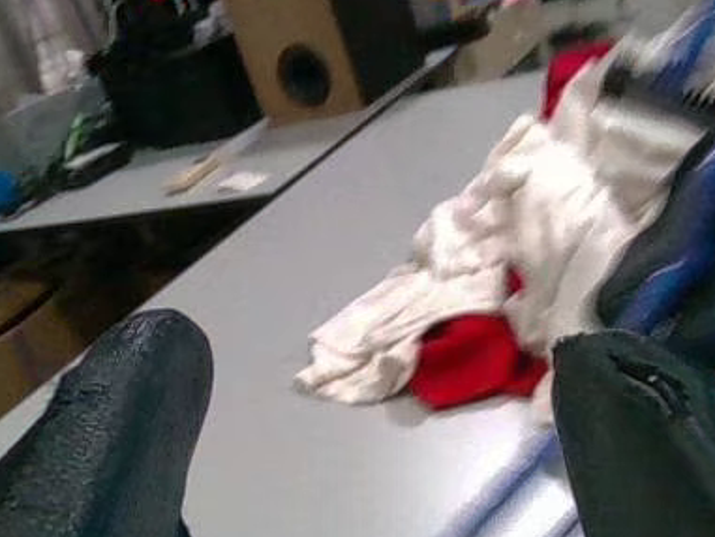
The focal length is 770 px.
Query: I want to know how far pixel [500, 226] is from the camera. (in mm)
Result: 556
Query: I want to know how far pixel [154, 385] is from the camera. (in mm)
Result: 77
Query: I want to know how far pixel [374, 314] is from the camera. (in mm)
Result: 582
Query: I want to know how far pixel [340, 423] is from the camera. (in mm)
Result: 509
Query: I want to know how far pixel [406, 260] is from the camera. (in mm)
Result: 693
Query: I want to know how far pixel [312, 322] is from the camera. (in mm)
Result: 644
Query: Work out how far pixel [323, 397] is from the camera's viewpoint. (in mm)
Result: 541
